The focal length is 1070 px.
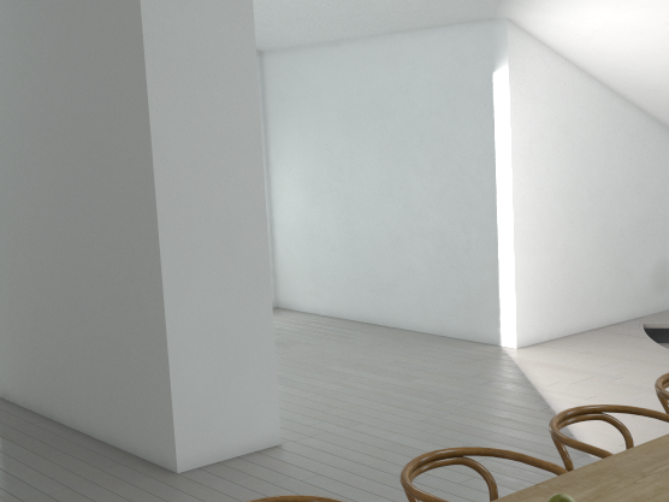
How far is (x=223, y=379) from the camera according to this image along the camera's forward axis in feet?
19.9

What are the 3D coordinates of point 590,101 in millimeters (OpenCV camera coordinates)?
(2154, -1255, 8948)

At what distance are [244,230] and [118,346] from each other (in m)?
1.03

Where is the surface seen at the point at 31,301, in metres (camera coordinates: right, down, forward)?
(-2.03, 0.34, 7.23)

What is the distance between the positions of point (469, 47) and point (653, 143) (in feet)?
6.98

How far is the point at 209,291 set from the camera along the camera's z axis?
5972mm

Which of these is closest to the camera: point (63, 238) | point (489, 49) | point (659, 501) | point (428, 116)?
point (659, 501)

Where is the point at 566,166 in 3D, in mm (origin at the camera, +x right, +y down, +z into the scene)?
(1922, -698, 8805)

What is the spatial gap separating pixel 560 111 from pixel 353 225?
232cm

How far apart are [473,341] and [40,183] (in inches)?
152

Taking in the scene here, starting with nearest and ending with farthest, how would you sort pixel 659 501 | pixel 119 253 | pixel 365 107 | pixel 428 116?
pixel 659 501, pixel 119 253, pixel 428 116, pixel 365 107

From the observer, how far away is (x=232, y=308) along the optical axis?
19.9ft

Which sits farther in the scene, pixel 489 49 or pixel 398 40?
pixel 398 40

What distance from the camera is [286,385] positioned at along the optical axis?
306 inches

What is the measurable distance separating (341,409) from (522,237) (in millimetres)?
2401

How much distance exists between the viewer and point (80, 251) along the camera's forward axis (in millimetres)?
6543

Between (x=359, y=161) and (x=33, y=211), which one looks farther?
(x=359, y=161)

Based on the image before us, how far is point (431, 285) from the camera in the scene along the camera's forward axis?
30.5 ft

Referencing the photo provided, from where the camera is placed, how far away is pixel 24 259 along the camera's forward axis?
7.24m

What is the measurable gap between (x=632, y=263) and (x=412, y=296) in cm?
200

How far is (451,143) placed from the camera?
29.2 feet

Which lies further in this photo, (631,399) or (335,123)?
(335,123)

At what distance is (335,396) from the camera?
738 centimetres
